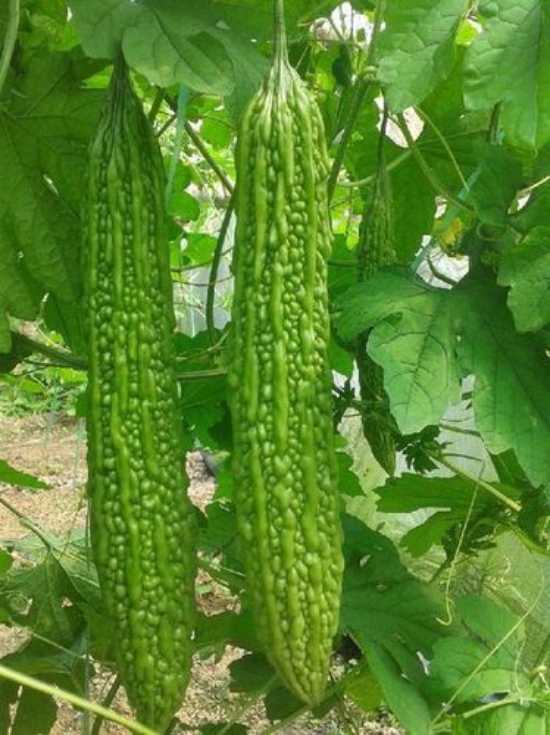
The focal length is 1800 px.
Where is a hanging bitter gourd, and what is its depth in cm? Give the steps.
Pixel: (137, 412)
Opposite edges: (119, 65), (161, 729)
Size in the image = √((161 - 119)² + (729 - 65)²) = 665 px
True size ≈ 32.0 cm
Distance from the camera = focal length × true size / size in the image = 1800 × 32.0 / 665 = 86.6 cm
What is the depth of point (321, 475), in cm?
87.0
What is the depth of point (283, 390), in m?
0.853
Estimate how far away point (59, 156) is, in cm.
97.1
